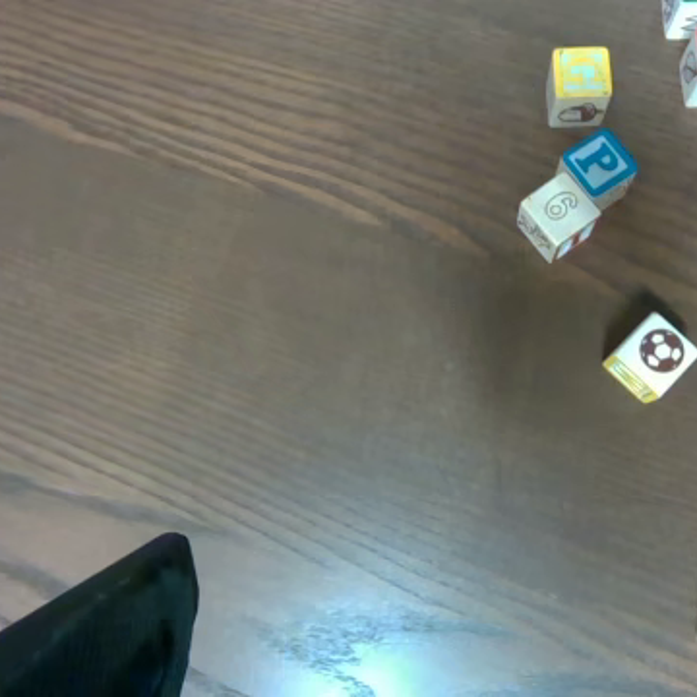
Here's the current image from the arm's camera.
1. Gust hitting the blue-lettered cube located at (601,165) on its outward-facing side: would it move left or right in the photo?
left
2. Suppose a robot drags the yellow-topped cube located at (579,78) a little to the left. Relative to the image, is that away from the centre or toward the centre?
toward the centre
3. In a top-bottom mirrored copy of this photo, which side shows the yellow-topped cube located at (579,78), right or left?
right
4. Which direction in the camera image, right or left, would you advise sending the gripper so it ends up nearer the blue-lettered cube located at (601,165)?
right
